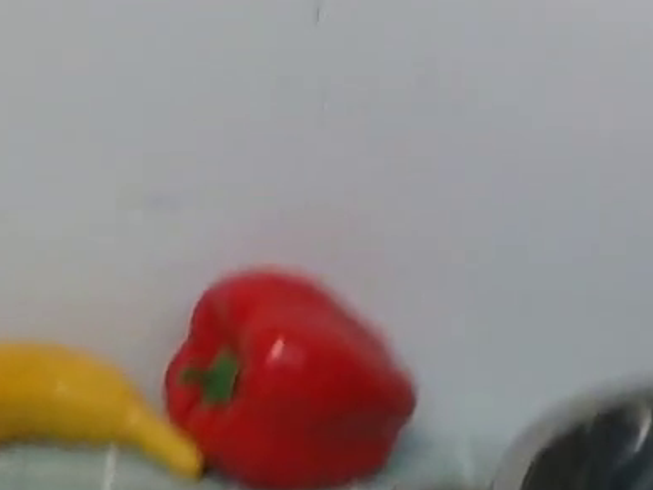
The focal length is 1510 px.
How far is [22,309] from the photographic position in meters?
0.57

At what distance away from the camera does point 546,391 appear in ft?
2.00

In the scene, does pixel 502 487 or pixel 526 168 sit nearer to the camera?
pixel 502 487

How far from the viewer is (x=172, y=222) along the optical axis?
55.9cm

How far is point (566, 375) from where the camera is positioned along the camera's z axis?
0.61 metres

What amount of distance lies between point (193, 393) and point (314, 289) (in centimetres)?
5.8

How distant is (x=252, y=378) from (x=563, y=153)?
14.4 centimetres

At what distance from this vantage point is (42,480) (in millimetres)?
530

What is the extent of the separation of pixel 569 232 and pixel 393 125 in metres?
0.08

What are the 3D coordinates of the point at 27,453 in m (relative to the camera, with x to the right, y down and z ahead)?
(-0.109, 0.076, 0.545)

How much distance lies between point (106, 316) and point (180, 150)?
7.3 cm

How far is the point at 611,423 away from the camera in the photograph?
0.49 meters

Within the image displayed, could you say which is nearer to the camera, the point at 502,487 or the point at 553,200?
the point at 502,487

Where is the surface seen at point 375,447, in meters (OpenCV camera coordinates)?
(0.018, 0.075, 0.558)

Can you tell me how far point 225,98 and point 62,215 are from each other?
0.245 feet

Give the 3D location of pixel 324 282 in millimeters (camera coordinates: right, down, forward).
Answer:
(-1, 14, 575)

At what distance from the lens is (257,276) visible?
0.55 metres

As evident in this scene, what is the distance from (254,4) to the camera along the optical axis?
52.6cm

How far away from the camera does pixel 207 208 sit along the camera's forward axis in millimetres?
558

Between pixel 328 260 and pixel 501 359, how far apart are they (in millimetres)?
83
